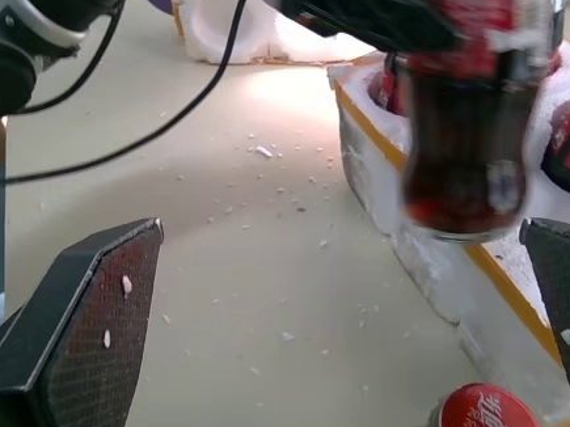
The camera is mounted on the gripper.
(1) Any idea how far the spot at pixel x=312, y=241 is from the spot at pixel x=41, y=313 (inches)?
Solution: Straight line: 13.3 inches.
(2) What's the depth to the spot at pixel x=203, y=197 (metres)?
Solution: About 0.431 metres.
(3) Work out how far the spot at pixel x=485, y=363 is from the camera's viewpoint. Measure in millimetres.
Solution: Somewhere near 304 millimetres.
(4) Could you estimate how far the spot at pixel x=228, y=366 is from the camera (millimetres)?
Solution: 332 millimetres.
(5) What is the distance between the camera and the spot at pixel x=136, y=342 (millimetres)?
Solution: The camera is 88 millimetres from the spot at pixel x=136, y=342.
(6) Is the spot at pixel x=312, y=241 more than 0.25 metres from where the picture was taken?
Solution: Yes.
